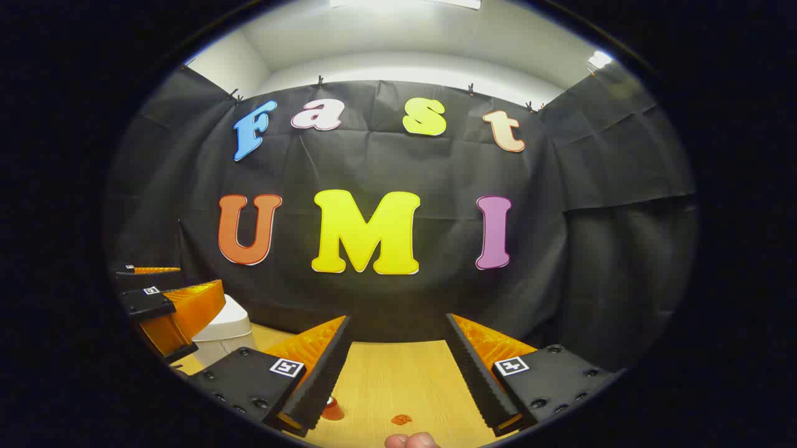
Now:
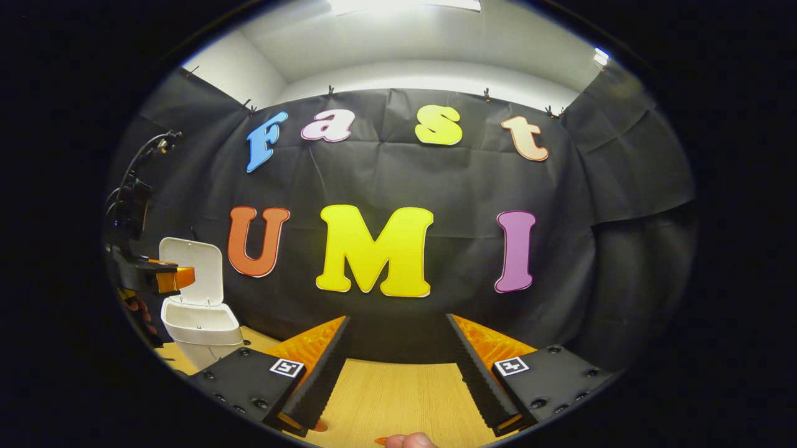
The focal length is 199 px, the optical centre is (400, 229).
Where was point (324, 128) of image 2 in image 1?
[314, 117]
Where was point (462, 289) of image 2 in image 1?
[447, 266]
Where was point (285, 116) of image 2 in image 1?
[274, 105]
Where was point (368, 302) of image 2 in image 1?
[361, 281]
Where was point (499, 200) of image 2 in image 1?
[479, 186]
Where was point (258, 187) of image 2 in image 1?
[248, 175]
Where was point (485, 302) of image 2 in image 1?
[468, 278]
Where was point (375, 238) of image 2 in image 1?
[367, 220]
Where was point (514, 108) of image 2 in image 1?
[495, 103]
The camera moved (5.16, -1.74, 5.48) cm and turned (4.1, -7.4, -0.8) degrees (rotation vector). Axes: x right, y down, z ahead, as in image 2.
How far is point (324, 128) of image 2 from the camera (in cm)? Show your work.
Match in image 1: (314, 117)
Lens distortion: too large to triangulate
Depth ≈ 72.5 cm
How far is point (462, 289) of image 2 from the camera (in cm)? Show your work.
Match in image 1: (447, 266)
Lens distortion: too large to triangulate
Depth ≈ 57.5 cm
